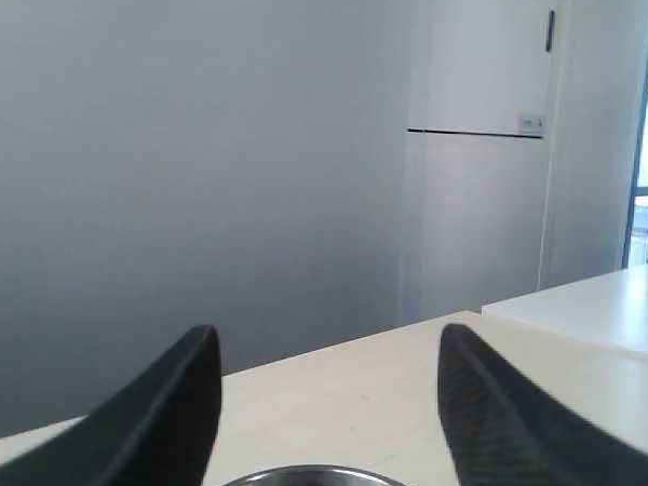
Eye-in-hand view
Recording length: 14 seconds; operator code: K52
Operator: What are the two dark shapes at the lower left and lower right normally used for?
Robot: They are normally used for grasping and holding objects.
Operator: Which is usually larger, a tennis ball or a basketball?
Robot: A basketball is larger than a tennis ball.
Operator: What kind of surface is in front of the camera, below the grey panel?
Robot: It is a flat, light tan tabletop.
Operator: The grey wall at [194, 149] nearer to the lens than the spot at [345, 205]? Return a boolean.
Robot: True
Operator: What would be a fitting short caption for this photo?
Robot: Robot gripper over a tan tabletop
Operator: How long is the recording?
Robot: 14 seconds
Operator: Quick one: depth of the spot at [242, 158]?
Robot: ~101.4 centimeters
